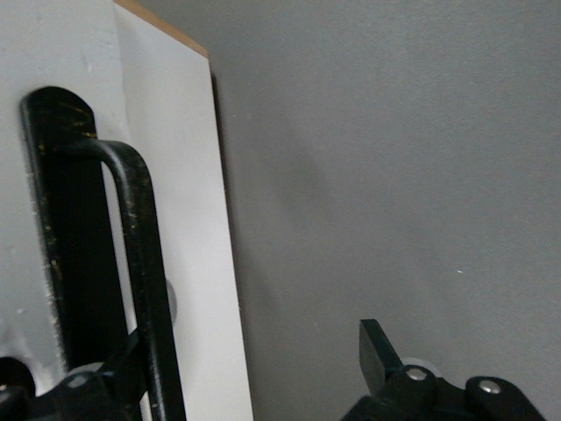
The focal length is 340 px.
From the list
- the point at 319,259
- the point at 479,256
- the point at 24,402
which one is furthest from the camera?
the point at 319,259

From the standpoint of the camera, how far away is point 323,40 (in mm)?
249

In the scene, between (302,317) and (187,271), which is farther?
(302,317)

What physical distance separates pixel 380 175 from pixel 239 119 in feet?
0.397

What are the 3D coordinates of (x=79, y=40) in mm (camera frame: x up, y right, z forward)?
(76, -89, 147)

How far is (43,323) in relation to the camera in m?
0.127

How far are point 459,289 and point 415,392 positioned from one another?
17.3 centimetres

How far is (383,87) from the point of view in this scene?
241 mm

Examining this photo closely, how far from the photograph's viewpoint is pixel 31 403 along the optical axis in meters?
0.101

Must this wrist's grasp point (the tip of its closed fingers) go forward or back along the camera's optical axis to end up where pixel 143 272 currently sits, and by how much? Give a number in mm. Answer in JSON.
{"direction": "back", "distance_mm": 48}

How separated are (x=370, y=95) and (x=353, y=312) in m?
0.166

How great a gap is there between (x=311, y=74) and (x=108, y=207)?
0.579ft

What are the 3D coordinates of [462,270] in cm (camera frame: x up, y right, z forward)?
(-4.0, 12.8, 24.2)

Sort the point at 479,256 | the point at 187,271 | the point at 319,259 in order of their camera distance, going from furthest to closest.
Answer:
1. the point at 319,259
2. the point at 479,256
3. the point at 187,271

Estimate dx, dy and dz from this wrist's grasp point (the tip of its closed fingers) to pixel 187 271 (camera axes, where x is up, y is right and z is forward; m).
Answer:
(0.026, -0.050, 0.049)

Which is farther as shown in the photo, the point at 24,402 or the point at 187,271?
the point at 187,271

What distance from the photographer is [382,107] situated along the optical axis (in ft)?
0.799

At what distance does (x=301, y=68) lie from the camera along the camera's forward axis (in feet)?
0.844

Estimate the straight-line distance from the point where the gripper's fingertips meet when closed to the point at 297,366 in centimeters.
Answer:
14.5

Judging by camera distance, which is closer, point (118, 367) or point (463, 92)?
point (118, 367)

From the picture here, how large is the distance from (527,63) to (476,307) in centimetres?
16.6

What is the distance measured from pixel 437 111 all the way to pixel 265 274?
18.1cm

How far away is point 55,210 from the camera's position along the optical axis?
130 mm

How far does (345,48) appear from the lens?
24.6cm

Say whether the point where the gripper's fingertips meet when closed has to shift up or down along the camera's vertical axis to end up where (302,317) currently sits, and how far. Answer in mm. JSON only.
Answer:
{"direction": "down", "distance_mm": 24}

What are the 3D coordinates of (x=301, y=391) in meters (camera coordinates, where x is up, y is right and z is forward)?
(-0.153, 0.016, 0.292)

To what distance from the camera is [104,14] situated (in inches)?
6.33
